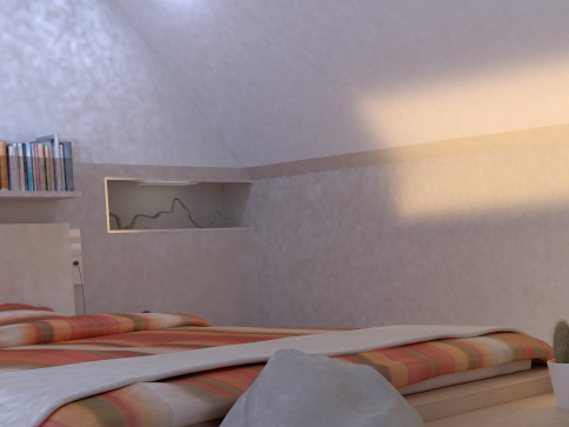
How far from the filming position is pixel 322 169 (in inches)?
234

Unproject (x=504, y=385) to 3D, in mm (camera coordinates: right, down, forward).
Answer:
(655, 510, 3035)

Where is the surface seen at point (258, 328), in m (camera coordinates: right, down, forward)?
(-0.10, 0.45, 4.11)

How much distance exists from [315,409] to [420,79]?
9.69ft

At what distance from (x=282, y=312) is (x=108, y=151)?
138cm

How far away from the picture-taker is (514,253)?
4972 millimetres

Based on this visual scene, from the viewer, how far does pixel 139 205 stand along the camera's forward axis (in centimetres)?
622

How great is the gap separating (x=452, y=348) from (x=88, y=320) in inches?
71.7

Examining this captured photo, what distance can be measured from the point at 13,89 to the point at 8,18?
35 centimetres

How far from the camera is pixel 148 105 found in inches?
234

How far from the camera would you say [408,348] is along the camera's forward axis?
119 inches

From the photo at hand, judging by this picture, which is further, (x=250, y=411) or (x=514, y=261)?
(x=514, y=261)

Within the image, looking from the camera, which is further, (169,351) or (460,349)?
(169,351)

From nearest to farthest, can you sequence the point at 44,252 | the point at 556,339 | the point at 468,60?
the point at 556,339 < the point at 468,60 < the point at 44,252

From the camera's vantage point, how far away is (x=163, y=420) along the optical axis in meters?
2.32

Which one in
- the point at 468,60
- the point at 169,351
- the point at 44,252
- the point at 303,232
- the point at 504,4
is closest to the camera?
the point at 169,351

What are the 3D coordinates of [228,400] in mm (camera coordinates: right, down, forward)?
(-131, 437, 2438)

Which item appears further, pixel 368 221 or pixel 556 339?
pixel 368 221

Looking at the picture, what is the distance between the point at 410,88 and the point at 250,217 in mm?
1699

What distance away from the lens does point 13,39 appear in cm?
544

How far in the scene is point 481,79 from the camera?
4772mm

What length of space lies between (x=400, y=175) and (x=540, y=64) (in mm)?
1210

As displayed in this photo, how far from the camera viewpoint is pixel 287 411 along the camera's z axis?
230 cm
